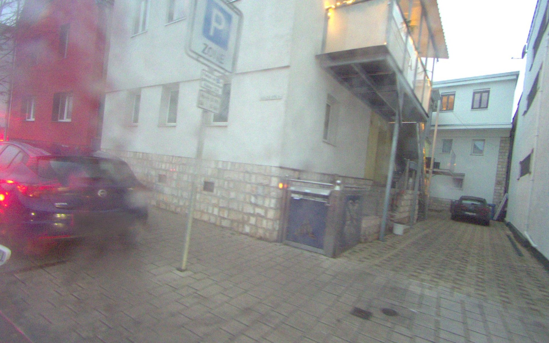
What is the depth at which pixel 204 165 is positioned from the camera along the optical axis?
6906 millimetres

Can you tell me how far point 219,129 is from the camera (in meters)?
3.80

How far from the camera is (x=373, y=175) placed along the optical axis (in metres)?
10.7

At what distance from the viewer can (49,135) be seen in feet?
40.1

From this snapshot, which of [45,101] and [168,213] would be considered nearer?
[168,213]

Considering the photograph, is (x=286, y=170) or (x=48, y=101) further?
(x=48, y=101)

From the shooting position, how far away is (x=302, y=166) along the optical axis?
6.29 meters

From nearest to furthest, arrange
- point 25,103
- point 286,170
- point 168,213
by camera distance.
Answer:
point 286,170 → point 168,213 → point 25,103

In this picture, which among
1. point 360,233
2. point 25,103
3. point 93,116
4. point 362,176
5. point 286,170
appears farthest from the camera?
point 25,103

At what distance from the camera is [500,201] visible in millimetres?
19842

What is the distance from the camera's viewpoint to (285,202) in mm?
5727

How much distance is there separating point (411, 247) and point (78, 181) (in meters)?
7.10

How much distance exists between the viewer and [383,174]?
1154 cm

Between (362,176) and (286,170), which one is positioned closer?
(286,170)

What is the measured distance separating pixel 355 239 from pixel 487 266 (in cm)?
284

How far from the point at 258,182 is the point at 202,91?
269 centimetres

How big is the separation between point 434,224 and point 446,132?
1216cm

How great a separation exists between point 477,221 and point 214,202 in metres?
17.5

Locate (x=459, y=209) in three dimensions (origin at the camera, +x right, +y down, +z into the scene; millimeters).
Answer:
(10280, 1661, 15778)

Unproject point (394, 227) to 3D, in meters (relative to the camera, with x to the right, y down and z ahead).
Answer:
(3.75, 1.47, 8.91)

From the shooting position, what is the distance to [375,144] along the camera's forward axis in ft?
34.2

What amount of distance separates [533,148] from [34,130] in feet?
70.0

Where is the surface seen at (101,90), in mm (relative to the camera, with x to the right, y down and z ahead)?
(-6689, -3279, 10809)
